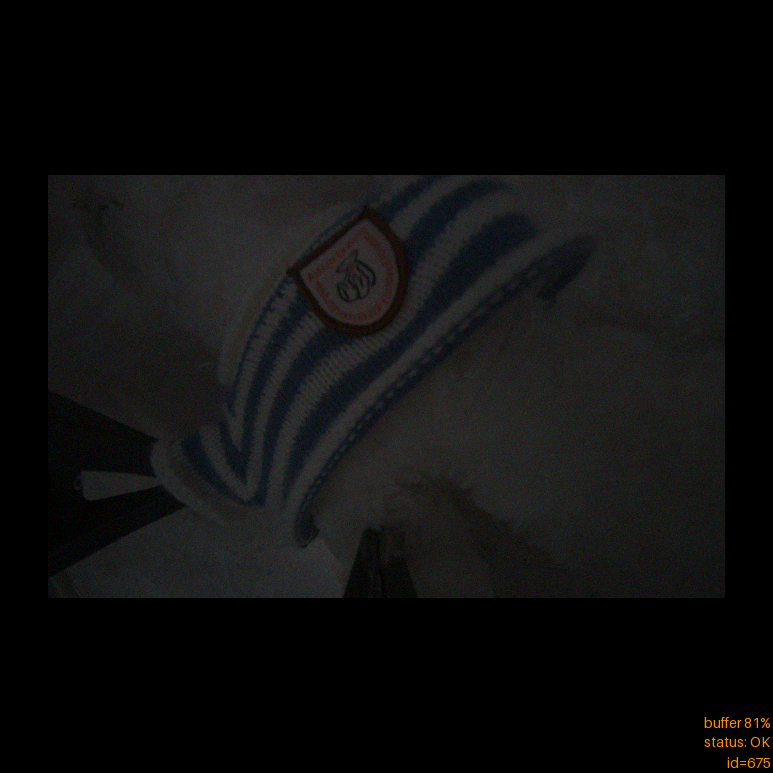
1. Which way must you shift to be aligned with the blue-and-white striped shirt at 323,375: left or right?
left
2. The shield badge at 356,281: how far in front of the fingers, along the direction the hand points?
15 mm
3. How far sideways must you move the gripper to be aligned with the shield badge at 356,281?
4 mm to the left
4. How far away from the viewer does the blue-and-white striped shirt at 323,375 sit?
72 mm
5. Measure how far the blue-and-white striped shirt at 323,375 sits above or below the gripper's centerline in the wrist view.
62 mm up
